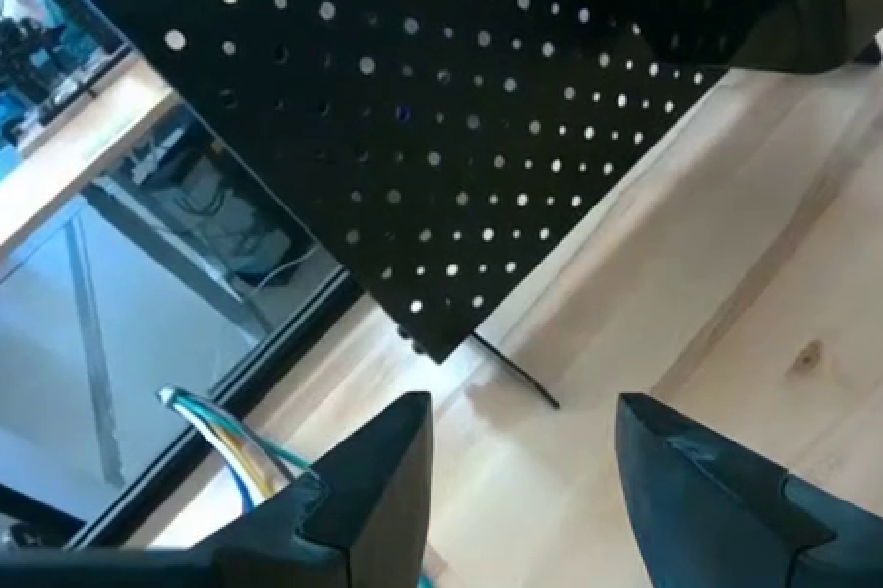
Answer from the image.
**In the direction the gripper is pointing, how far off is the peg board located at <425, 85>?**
19.2 centimetres.

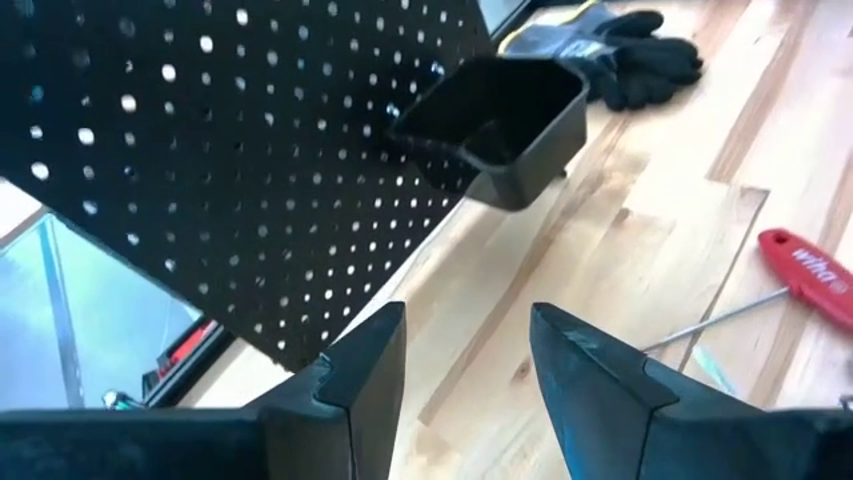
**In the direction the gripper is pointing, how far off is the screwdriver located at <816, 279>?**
12.3 centimetres.

